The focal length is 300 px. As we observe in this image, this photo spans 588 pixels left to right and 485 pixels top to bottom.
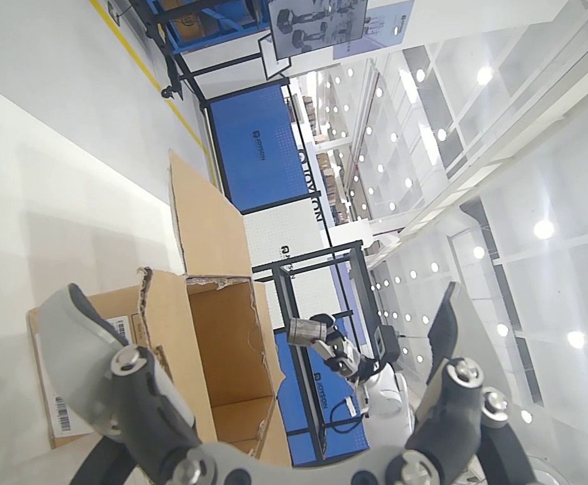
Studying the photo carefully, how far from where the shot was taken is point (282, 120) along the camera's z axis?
3.826 metres

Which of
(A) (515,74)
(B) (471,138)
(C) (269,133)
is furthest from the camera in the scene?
(B) (471,138)

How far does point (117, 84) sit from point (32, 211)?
6.732 ft

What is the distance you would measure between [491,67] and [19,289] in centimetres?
613.5

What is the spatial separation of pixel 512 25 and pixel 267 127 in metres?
3.410

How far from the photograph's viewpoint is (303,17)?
2.586 m

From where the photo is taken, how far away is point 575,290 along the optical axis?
3903mm

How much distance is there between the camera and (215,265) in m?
0.360

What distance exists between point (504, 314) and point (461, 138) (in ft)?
10.895

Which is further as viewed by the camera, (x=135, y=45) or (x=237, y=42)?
(x=237, y=42)

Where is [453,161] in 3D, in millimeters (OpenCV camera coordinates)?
(3014, -1528, 5674)

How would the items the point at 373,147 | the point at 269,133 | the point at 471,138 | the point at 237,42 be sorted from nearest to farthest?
the point at 237,42 → the point at 269,133 → the point at 471,138 → the point at 373,147

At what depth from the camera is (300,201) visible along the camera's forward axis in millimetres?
3632

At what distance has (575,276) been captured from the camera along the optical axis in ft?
12.787

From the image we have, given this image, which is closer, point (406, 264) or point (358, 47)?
point (358, 47)

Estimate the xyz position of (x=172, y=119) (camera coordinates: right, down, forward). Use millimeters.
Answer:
(-1087, -1096, 2785)

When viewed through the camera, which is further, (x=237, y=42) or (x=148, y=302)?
(x=237, y=42)

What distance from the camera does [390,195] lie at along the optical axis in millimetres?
6509

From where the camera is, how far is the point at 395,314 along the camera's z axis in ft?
22.361

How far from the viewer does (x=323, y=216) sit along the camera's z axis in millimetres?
3549

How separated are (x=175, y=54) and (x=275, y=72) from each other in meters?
1.001

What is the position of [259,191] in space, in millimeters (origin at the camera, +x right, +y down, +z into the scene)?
(-412, -602, 3692)

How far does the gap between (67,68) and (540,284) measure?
6.018 metres
